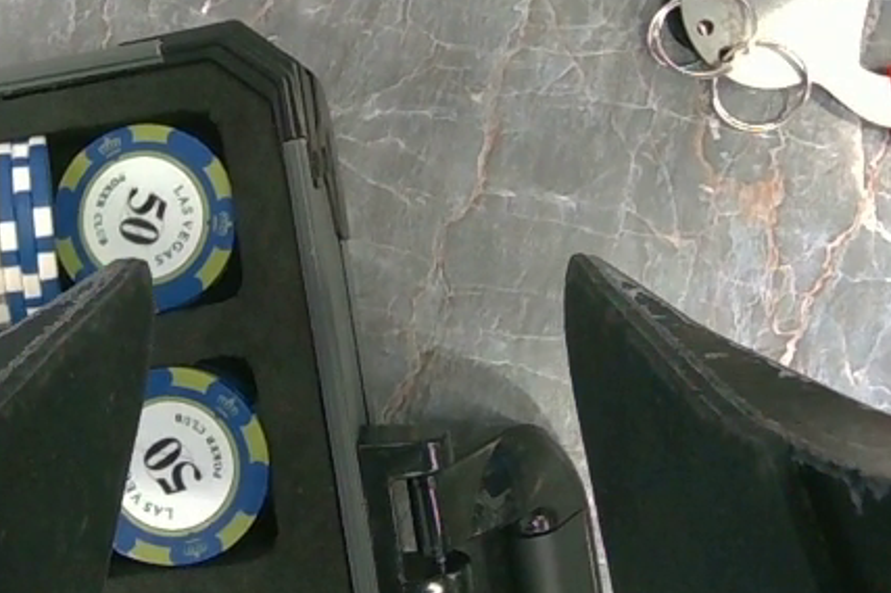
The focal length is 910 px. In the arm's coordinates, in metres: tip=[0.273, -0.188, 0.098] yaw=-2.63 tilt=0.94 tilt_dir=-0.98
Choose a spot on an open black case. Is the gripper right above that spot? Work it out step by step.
Open black case: at (303, 182)
Spot straight below the gripper: (394, 253)
Error right in the picture: about -0.014 m
Error up in the picture: about 0.016 m
Picture right, in the arm's axes = (cos(yaw), sin(yaw)) = (cos(-2.63), sin(-2.63)) = (-0.872, -0.490)
Picture up, in the arm's axes = (-sin(yaw), cos(yaw)) = (0.490, -0.872)
Move = error right * picture right + error up * picture up = -0.014 * (-0.872, -0.490) + 0.016 * (0.490, -0.872) = (0.020, -0.007) m
Target = tip + move = (0.273, -0.188) + (0.020, -0.007) = (0.293, -0.195) m
Distance to move = sqrt(0.020^2 + (-0.007)^2) = 0.021 m
Lined up (within 0.02 m)? 0.021 >= 0.02, so no
